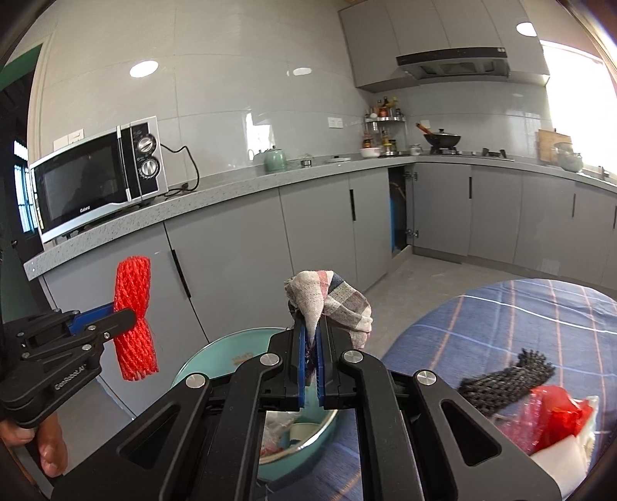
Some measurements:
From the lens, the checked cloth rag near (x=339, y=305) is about 11.7cm away.
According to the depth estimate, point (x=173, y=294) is 59.1cm from the camera.
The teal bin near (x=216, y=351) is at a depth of 32.5cm.
